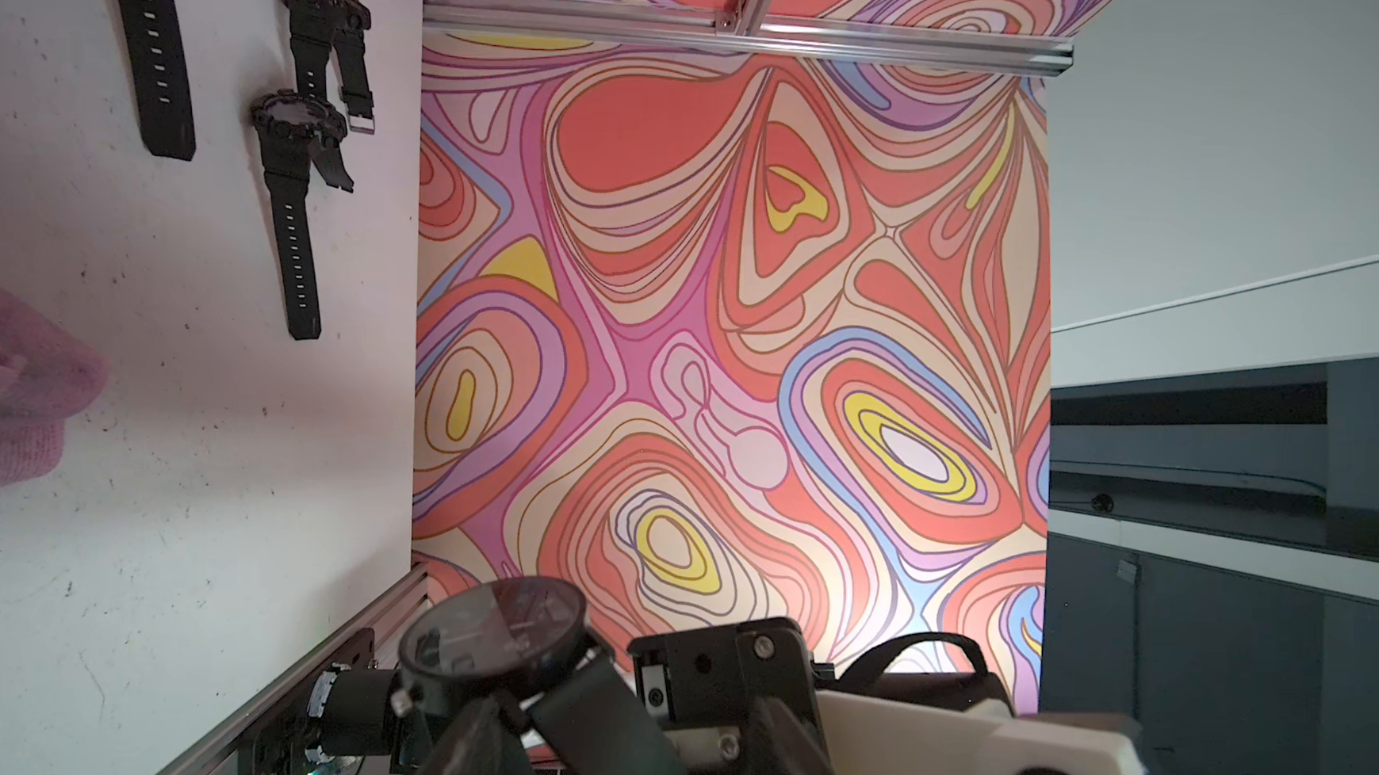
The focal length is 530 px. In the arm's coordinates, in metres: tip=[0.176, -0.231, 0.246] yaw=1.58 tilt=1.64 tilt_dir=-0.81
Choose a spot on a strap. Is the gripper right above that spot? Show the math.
Strap: at (614, 772)
Where the gripper would land: (621, 731)
Error right in the picture ~ 0.000 m
Error up in the picture ~ 0.006 m (as if seen from straight overhead; perspective puts the point's pixel below the landing spot)
Picture right, in the arm's axes = (cos(yaw), sin(yaw)) = (cos(1.58), sin(1.58)) = (-0.009, 1.000)
Picture up, in the arm's axes = (-sin(yaw), cos(yaw)) = (-1.000, -0.009)
Move = error right * picture right + error up * picture up = 0.000 * (-0.009, 1.000) + 0.006 * (-1.000, -0.009) = (-0.006, 0.000) m
Target = tip + move = (0.176, -0.231) + (-0.006, 0.000) = (0.170, -0.231) m
Length of the move = sqrt((-0.006)**2 + 0.000**2) = 0.006 m
Lined up (within 0.02 m)? 0.006 < 0.02, so yes
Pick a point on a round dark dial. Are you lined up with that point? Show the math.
Round dark dial: at (496, 640)
Where the gripper would land: (621, 731)
Error right in the picture ~ -0.008 m
Error up in the picture ~ -0.014 m (as if seen from straight overhead; perspective puts the point's pixel above the landing spot)
Picture right, in the arm's axes = (cos(yaw), sin(yaw)) = (cos(1.58), sin(1.58)) = (-0.009, 1.000)
Picture up, in the arm's axes = (-sin(yaw), cos(yaw)) = (-1.000, -0.009)
Move = error right * picture right + error up * picture up = -0.008 * (-0.009, 1.000) + (-0.014) * (-1.000, -0.009) = (0.014, -0.008) m
Target = tip + move = (0.176, -0.231) + (0.014, -0.008) = (0.190, -0.239) m
Length of the move = sqrt(0.014**2 + (-0.008)**2) = 0.016 m
Lined up (within 0.02 m)? 0.016 < 0.02, so yes
